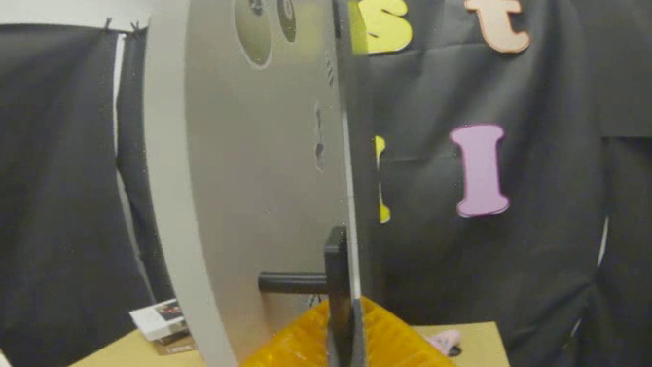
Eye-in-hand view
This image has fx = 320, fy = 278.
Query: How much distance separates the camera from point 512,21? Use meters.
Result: 0.785
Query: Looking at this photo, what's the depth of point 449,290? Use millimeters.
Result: 971
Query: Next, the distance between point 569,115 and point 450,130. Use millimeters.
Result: 420
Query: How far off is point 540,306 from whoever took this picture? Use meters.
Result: 0.876
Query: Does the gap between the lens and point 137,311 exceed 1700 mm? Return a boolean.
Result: false
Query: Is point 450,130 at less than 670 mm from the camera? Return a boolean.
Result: false
